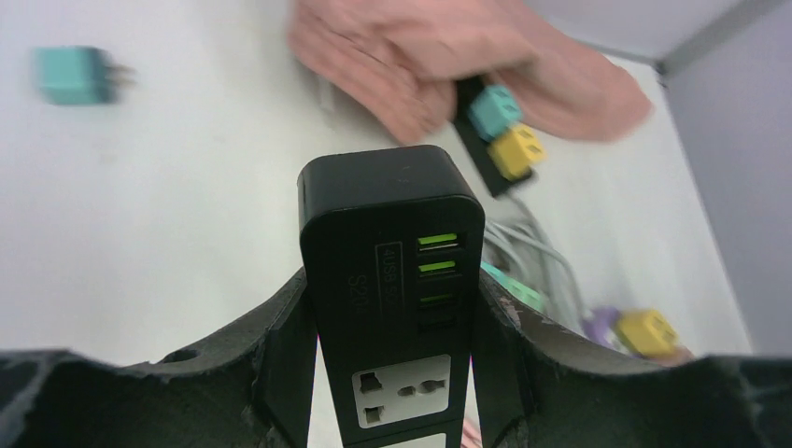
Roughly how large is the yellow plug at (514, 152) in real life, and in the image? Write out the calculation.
Real size ≈ 4.9 cm
Edges: (497, 166), (535, 136)
Size in the image = √((535 − 497)² + (166 − 136)²) = 48 px
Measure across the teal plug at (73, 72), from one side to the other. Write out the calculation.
Real size ≈ 4.6 cm
Edges: (73, 46), (75, 104)
Size in the image = √((75 − 73)² + (104 − 46)²) = 58 px
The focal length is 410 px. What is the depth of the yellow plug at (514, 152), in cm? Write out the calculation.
Distance from the camera = focal length × real size ÷ size in the image = 410 × 4.9 ÷ 48 = 41.9 cm
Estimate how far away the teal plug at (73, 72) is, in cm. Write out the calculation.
Distance from the camera = focal length × real size ÷ size in the image = 410 × 4.6 ÷ 58 = 32.5 cm
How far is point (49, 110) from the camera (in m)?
0.330
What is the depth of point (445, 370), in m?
0.135
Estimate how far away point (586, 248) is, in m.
0.497
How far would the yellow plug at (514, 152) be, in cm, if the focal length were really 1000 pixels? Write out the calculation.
Distance from the camera = focal length × real size ÷ size in the image = 1000 × 4.9 ÷ 48 = 102.1 cm
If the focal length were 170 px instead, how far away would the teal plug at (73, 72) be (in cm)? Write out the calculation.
Distance from the camera = focal length × real size ÷ size in the image = 170 × 4.6 ÷ 58 = 13.5 cm
